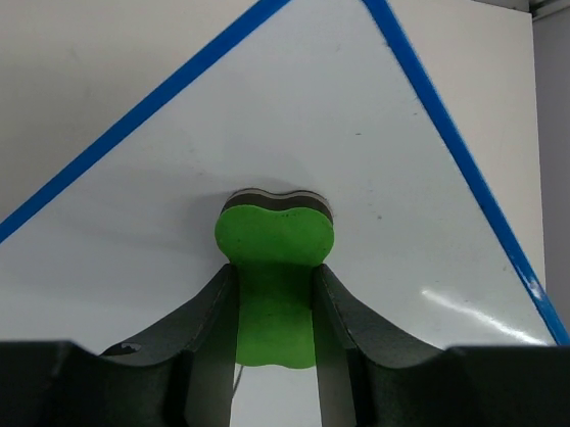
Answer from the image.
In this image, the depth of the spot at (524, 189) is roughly 549 millimetres.
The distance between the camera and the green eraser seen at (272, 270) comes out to 131 millimetres.
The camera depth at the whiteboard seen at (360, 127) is 134 millimetres.
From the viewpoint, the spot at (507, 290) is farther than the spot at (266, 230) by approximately 37 millimetres.
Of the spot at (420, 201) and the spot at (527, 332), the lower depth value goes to the spot at (420, 201).
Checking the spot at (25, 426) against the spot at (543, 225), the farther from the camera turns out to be the spot at (543, 225).
